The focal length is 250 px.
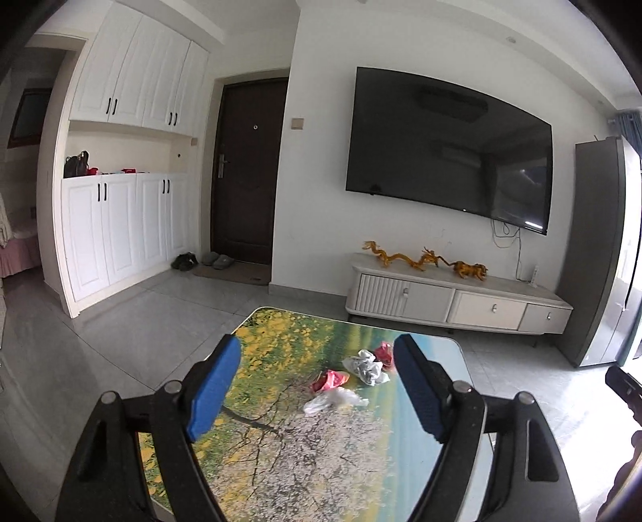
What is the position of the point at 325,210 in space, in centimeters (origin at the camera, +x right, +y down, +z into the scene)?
(5.4, -40.0, 160.2)

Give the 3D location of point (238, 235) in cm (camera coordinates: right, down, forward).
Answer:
(-81.5, -36.8, 245.4)

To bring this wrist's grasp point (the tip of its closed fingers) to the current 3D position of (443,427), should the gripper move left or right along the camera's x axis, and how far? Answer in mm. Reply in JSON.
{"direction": "right", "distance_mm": 43}

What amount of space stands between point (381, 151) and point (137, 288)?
6.979 feet

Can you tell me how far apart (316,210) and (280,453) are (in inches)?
58.77

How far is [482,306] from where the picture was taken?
1.288m

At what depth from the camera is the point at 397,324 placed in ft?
5.054

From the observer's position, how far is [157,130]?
1559 mm

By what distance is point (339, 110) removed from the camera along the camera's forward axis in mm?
1398

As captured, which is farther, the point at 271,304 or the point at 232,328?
the point at 271,304

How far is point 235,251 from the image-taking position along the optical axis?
251.8cm

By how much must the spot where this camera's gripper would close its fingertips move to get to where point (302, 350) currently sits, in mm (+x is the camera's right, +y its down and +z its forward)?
(-33, 147, 408)

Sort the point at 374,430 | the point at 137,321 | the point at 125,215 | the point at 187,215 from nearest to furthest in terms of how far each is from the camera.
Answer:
the point at 374,430
the point at 137,321
the point at 125,215
the point at 187,215

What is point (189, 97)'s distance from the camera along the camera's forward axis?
68.03 inches

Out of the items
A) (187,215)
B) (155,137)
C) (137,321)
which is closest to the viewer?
(137,321)

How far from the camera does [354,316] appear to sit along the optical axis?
4.902ft

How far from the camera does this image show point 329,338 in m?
0.594

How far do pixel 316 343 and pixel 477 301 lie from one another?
122.2 cm

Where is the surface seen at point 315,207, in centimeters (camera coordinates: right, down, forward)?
(-1.3, -42.2, 161.2)

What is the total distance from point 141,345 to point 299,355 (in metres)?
1.109

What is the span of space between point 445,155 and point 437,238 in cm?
55.4

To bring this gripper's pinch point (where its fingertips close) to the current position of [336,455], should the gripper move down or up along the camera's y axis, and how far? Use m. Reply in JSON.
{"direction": "down", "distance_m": 0.237}

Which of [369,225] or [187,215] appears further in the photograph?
[187,215]

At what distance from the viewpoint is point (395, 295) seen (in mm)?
1373

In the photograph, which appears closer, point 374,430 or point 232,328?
point 374,430

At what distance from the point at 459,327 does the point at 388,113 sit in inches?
56.00

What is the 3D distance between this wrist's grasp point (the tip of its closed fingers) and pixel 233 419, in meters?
0.320
